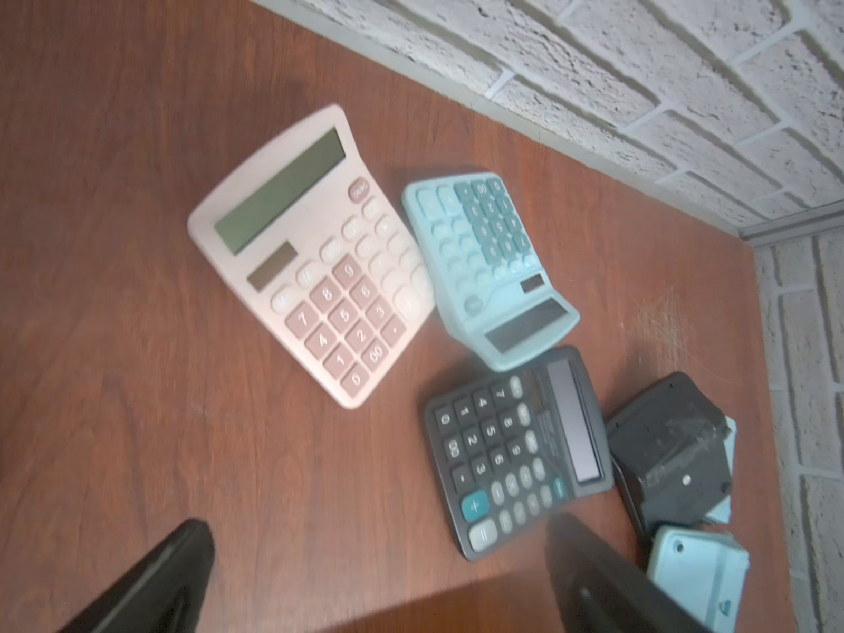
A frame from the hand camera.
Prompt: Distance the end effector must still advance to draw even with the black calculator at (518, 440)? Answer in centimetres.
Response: About 15.3 cm.

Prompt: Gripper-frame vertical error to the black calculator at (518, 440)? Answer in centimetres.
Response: It's 11.7 cm down.

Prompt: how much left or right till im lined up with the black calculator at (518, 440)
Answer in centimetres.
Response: Estimate: 10.9 cm to the right.

